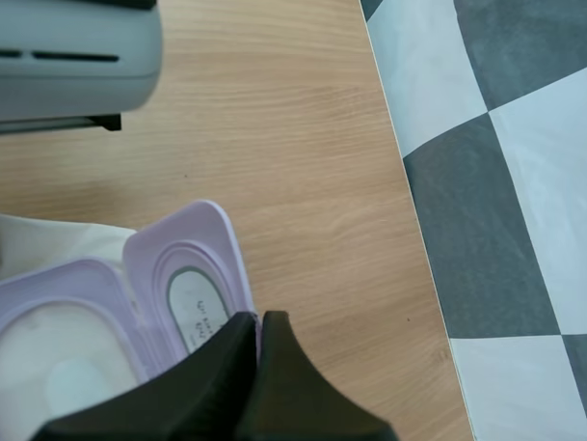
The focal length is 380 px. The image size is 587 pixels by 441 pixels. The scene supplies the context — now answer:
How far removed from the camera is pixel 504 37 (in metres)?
0.241

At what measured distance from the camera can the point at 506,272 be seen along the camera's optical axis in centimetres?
26.0

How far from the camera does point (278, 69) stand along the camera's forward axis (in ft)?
0.814

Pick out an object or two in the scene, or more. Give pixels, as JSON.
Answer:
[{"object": "lid", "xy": [198, 302]}]

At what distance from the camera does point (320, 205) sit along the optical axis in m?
0.242

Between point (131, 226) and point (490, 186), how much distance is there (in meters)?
0.236

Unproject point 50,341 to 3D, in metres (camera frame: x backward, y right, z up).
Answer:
(-0.162, -0.105, -0.052)

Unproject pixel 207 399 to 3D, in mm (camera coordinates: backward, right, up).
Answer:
(-63, -15, -30)

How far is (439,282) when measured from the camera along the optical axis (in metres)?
0.270

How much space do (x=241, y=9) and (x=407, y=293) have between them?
0.220 meters

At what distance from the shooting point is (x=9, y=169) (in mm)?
181

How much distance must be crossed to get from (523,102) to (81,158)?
265mm

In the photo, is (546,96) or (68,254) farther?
(546,96)

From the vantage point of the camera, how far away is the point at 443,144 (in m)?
0.291

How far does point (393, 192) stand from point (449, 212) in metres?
0.053

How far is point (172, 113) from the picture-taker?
21.6 centimetres

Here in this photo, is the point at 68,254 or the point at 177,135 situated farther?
the point at 177,135

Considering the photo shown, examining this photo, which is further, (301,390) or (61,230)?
(61,230)
